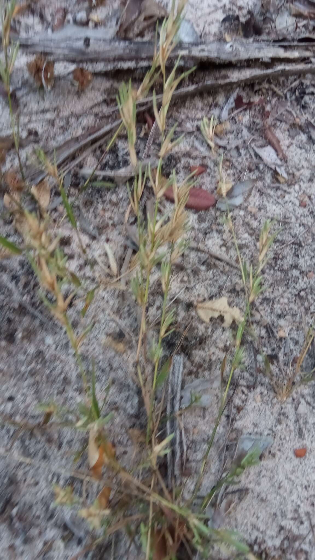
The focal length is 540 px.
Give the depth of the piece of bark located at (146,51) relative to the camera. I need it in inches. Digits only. 25.0
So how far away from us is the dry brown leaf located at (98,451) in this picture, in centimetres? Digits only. 40.2
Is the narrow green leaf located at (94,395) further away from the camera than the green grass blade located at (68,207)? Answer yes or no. no
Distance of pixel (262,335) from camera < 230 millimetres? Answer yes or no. no
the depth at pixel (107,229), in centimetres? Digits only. 58.4
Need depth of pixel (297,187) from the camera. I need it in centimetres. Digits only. 63.9
